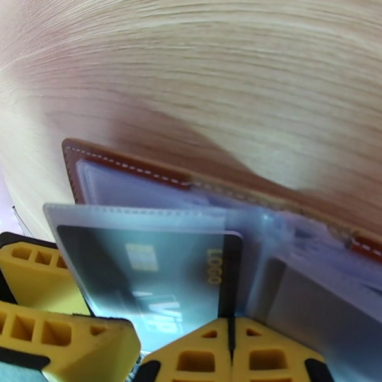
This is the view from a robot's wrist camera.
The alignment correction needed for the grey card at (x=158, y=276) in the end effector's frame is 2.4cm left and 2.9cm up.
